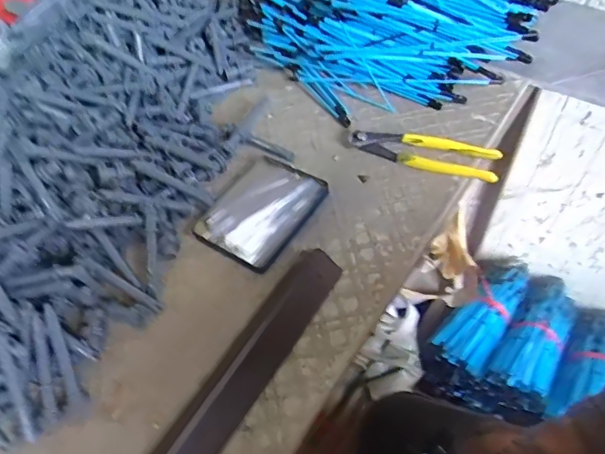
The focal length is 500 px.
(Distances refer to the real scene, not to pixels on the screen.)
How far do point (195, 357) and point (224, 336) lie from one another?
0.032m

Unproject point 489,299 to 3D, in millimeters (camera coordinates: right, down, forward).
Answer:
(395, 154, 1060)

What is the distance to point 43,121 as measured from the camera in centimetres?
54.0

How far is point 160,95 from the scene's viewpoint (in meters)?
0.611

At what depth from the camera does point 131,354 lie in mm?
460

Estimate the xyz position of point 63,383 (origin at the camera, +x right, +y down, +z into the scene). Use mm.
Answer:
(-202, 132, 425)

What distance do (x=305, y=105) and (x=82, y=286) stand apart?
13.35 inches

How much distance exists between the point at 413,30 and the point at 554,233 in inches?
24.05

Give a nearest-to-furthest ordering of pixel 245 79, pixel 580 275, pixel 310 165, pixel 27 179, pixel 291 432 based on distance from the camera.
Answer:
pixel 291 432
pixel 27 179
pixel 310 165
pixel 245 79
pixel 580 275

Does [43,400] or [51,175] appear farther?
[51,175]

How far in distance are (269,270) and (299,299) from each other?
49 millimetres

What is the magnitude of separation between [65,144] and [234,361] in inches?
11.34

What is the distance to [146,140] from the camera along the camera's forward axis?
568mm

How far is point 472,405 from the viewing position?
1.059 metres

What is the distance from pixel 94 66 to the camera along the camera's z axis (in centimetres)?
60.7

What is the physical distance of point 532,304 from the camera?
1.068 m

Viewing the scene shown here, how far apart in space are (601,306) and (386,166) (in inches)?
30.62

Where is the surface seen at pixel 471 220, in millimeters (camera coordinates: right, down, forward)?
(376, -15, 1115)

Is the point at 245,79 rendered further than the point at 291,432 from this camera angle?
Yes

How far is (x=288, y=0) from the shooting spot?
0.655m

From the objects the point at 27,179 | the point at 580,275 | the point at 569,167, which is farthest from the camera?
the point at 580,275

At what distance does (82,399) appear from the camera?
1.397 ft

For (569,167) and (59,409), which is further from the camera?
(569,167)
